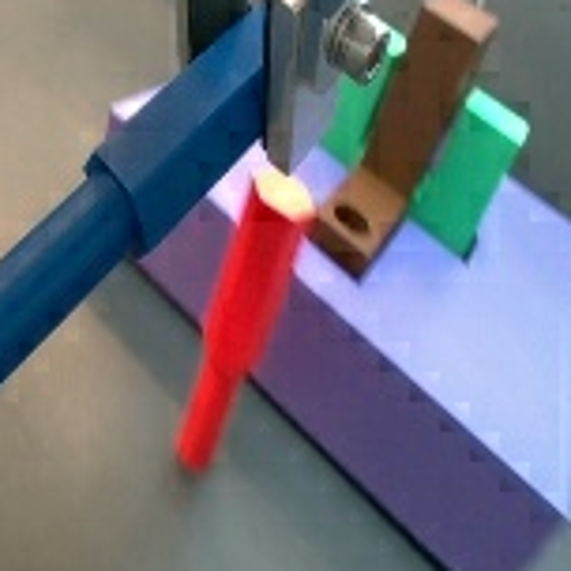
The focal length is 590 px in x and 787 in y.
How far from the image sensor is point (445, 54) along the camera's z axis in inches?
11.15

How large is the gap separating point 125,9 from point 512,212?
33.6 centimetres

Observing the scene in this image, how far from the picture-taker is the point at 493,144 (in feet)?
0.979

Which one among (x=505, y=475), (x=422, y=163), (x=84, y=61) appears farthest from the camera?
(x=84, y=61)

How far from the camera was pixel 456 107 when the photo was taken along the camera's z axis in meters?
0.296

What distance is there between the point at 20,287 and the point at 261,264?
95mm

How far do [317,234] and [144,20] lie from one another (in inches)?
11.96

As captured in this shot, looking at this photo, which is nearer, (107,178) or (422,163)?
(107,178)

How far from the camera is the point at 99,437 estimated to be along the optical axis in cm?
23.0

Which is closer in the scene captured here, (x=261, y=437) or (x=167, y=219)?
(x=167, y=219)

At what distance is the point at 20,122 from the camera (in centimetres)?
33.2

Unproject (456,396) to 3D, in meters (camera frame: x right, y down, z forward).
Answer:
(0.067, 0.033, 0.246)

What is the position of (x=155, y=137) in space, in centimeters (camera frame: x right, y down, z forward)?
(-2.7, -2.4, 12.0)

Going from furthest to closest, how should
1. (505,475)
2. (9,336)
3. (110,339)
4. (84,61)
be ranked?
(84,61), (110,339), (505,475), (9,336)

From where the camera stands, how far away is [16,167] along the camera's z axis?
0.305 meters

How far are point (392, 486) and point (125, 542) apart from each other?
4.45 inches

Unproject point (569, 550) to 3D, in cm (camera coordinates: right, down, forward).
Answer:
(13.5, 9.5, 30.6)

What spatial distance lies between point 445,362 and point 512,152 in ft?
0.307

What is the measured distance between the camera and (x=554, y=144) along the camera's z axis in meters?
0.481

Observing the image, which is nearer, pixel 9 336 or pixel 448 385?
pixel 9 336

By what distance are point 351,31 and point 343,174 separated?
0.698 ft

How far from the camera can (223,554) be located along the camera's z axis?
0.224m

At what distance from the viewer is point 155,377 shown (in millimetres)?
260
